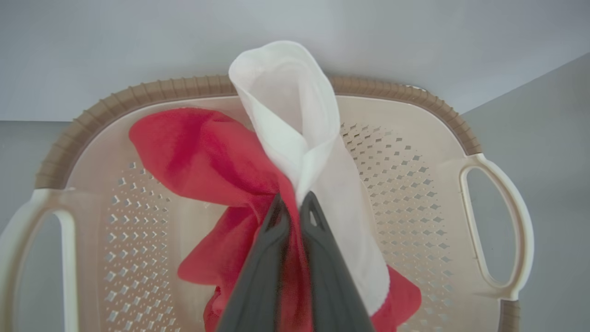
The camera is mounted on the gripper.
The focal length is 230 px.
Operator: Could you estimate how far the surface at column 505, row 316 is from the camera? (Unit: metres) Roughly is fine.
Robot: 0.14 metres
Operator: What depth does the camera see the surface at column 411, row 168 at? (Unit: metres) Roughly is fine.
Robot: 0.20 metres
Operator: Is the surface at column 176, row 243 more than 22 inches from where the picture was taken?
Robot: no
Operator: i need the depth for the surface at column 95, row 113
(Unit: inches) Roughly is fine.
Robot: 5 inches
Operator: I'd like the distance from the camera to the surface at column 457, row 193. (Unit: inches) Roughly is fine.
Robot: 7 inches
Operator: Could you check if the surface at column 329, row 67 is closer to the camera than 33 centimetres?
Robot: yes
